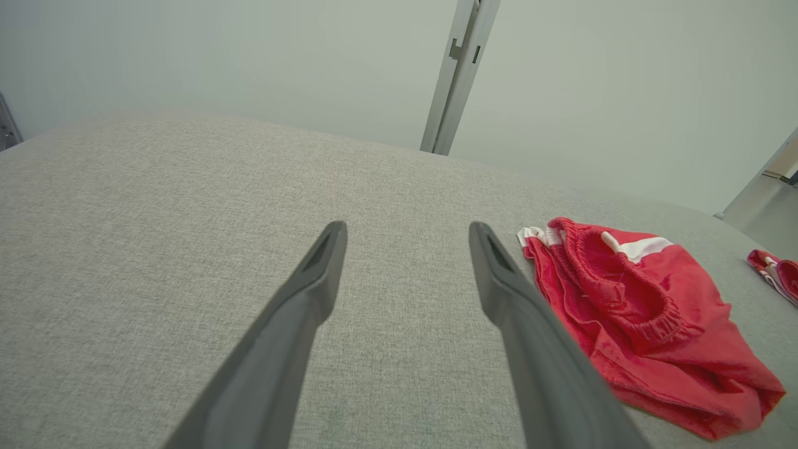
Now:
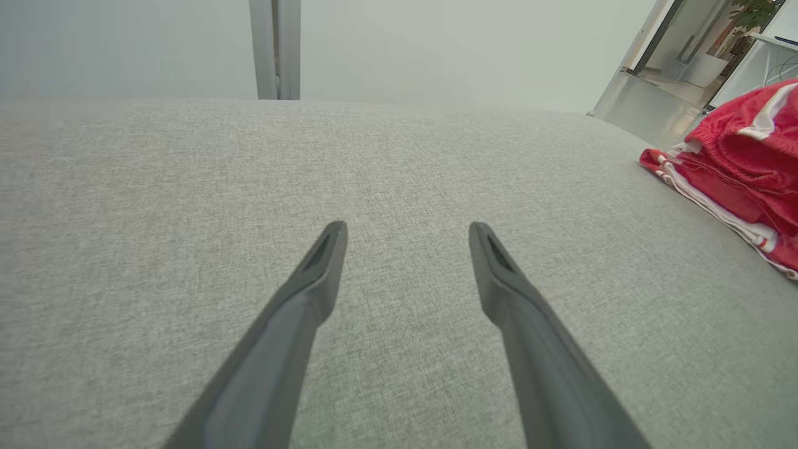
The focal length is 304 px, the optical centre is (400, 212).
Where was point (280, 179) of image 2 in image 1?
[469, 205]
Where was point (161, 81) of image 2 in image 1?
[360, 128]
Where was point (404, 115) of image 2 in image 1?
[540, 183]
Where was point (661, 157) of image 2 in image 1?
[768, 258]
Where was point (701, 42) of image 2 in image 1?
out of view
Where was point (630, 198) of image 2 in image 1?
[725, 282]
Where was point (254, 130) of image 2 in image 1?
[448, 174]
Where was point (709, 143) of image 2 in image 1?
out of view
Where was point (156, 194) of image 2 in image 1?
[409, 198]
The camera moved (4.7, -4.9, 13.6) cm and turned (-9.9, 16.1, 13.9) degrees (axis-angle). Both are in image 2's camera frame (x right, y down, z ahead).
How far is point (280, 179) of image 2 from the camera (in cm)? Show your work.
In image 1: (469, 205)
Lens distortion: small
Corrected for the turn = (469, 205) rotated by (9.9, -16.1, -13.9) degrees = (373, 146)
Disparity in x = 373 - 280 = 93 px
Pixels from centre = 373 - 400 = -27 px
Depth = (focal length × move right - pixels from centre × move ahead) / disparity = (304 × 4.7 - (-27) × 13.6) / 93 = (1428.8 - (-367.2)) / 93 = 1796 / 93 = 19.3 cm
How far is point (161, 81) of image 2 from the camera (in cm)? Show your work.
In image 1: (360, 128)
Lens distortion: too large to triangulate
Estimated depth ≈ 47.4 cm
